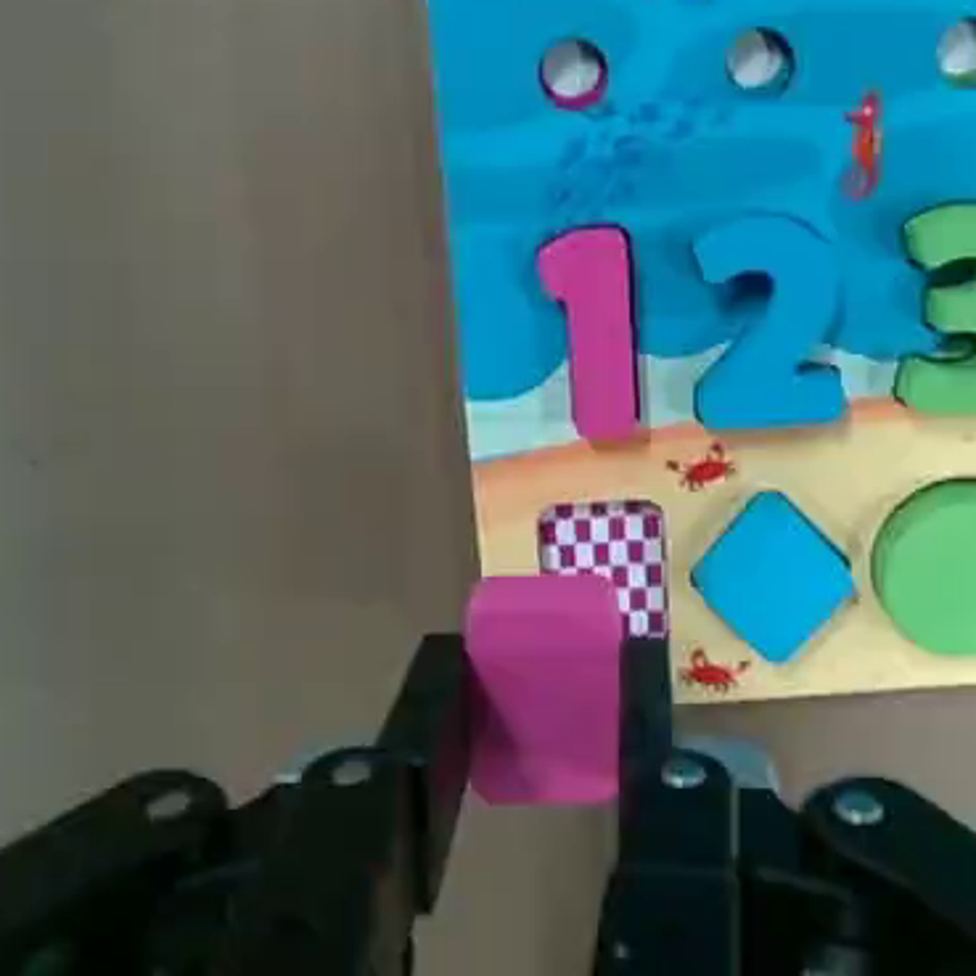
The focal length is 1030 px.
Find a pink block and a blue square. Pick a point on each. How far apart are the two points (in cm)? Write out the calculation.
Pink block: pixel (540, 636), depth ≈ 14.6 cm
Blue square: pixel (771, 575), depth ≈ 20.0 cm
Difference across the image ≈ 4.2 cm
Depth difference = 20.0 - 14.6 = 5.4 cm
Total distance = √(difference across the image² + depth difference²) = √(4.2² + 5.4²) = 6.8 cm
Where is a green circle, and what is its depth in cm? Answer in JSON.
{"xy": [964, 562], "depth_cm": 20.0}
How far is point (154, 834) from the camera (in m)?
0.099
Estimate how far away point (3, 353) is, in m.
0.197
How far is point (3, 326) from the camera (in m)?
0.196
